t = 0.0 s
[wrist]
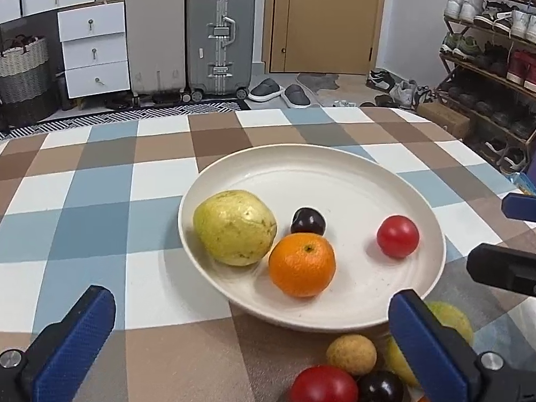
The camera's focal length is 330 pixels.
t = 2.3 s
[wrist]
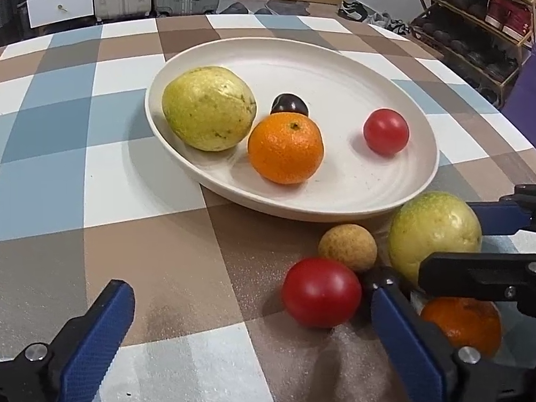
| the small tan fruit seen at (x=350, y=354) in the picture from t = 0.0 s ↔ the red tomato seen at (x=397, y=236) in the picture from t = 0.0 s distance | 4.0 in |
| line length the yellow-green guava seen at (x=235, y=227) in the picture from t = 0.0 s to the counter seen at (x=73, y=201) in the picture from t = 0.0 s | 6.8 in |
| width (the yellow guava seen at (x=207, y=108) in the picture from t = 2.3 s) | 1.9 in |
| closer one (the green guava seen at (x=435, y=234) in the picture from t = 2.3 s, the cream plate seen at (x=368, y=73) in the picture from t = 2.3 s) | the green guava |
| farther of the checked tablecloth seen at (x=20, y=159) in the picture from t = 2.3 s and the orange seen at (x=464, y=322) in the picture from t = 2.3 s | the checked tablecloth |
